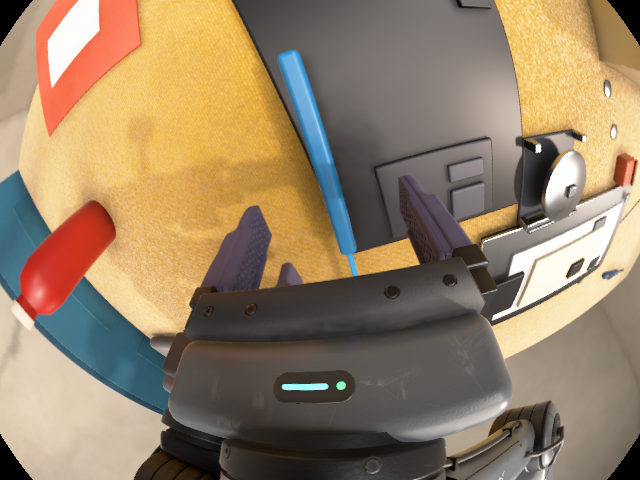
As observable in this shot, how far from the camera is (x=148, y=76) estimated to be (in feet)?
0.43

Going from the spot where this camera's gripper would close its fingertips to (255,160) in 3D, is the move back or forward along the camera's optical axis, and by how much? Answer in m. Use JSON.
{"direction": "forward", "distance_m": 0.038}

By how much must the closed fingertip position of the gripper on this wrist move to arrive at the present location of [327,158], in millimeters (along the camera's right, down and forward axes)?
(-2, -37, 5)

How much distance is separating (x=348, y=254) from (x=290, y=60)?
0.557 feet

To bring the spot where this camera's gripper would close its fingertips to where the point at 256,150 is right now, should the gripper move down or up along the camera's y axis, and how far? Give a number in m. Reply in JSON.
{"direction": "up", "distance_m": 0.057}

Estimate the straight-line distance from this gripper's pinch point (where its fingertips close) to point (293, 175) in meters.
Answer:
0.07

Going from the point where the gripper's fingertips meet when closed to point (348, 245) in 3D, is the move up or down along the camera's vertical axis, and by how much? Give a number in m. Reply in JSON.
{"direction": "down", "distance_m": 0.027}

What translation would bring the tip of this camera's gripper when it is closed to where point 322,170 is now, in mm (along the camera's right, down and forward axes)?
(-5, -29, 10)

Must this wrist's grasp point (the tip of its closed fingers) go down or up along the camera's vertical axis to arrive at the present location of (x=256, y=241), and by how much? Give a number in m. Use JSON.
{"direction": "down", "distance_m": 0.023}

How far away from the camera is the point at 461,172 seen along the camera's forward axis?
166mm

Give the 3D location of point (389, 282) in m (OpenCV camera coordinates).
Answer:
(0.020, 0.012, 0.063)

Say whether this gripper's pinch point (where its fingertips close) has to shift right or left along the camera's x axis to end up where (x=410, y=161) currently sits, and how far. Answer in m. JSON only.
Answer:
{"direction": "right", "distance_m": 0.069}

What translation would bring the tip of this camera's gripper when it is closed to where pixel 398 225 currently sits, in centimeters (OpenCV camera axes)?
(6.9, 0.8, 5.7)

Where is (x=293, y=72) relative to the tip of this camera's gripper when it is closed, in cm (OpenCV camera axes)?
(-2.4, -8.8, -3.3)

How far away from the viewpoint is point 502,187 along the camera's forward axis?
0.590 ft

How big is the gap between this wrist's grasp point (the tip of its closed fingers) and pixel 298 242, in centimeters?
10.0

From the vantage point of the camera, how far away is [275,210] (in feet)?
0.72

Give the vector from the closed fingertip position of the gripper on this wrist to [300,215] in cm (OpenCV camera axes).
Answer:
(-2.6, -0.2, 7.2)
